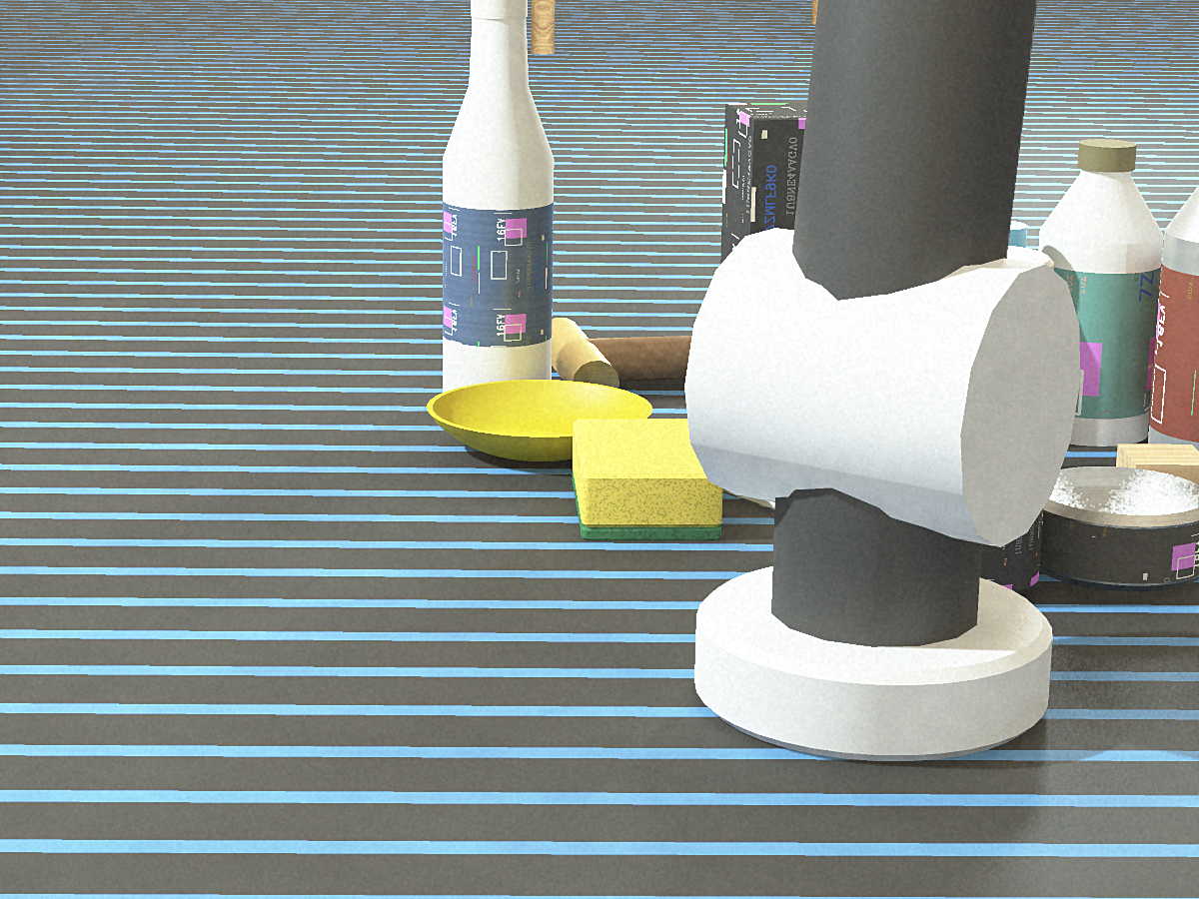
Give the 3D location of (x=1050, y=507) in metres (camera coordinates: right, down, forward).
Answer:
(0.199, 0.026, 1.098)

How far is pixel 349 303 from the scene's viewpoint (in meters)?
1.632

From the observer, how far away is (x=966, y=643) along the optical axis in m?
0.921

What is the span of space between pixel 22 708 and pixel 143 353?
0.575 meters

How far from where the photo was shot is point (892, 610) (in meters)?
0.913

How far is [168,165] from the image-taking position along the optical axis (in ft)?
7.070

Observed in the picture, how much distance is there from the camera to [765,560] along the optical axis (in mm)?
1124

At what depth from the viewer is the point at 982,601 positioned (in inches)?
38.06

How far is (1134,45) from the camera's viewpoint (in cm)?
318.8

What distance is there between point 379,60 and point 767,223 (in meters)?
1.671

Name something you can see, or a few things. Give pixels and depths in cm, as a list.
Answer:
- bowl (530, 415): 133.7 cm

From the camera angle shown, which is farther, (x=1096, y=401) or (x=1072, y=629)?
(x=1096, y=401)

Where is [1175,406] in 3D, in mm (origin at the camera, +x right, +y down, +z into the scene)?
(296, -22, 1279)

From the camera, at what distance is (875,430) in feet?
2.878

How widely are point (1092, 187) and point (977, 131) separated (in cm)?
44.1

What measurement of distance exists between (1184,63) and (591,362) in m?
1.828

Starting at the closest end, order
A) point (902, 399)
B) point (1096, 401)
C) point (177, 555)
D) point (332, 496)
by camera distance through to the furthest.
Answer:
point (902, 399)
point (177, 555)
point (332, 496)
point (1096, 401)

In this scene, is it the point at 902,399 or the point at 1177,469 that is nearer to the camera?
the point at 902,399
